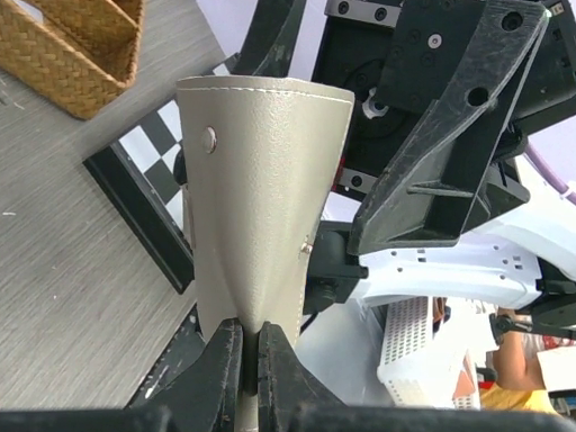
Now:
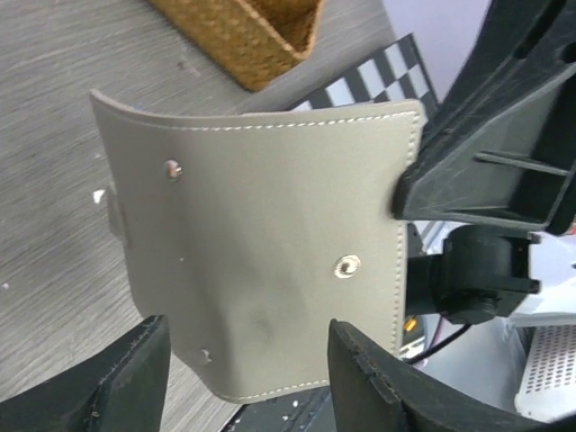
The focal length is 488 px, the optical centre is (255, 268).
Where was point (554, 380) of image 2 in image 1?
[405, 349]
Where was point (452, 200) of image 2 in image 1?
moved
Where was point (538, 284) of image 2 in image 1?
[366, 270]
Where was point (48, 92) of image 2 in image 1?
out of view
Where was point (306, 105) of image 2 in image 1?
[139, 129]
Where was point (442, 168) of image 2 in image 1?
moved
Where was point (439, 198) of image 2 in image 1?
moved
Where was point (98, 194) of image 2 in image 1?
out of view
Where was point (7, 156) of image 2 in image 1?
out of view
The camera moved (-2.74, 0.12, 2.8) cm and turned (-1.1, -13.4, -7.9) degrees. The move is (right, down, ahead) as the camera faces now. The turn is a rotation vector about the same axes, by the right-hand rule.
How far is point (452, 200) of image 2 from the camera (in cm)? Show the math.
Same point in image 1: it moved, so can't triangulate
Depth ≈ 17.2 cm
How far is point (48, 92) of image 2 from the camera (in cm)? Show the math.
Same point in image 1: out of view, so can't triangulate
Depth ≈ 30.6 cm
